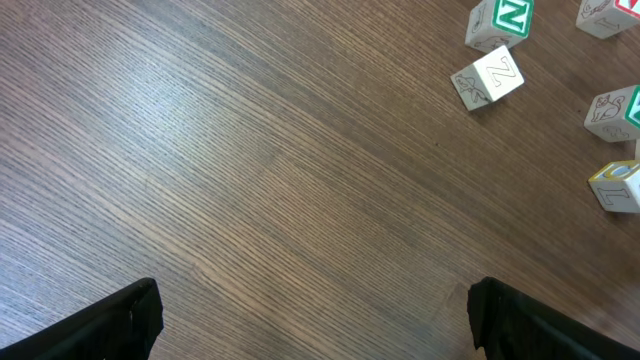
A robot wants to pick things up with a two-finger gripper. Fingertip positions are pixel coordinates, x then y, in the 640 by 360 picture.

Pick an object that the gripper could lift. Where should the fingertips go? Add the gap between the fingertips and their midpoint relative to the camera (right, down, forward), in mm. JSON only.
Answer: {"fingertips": [[447, 46], [506, 120]], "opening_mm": 74, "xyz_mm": [120, -75, 248]}

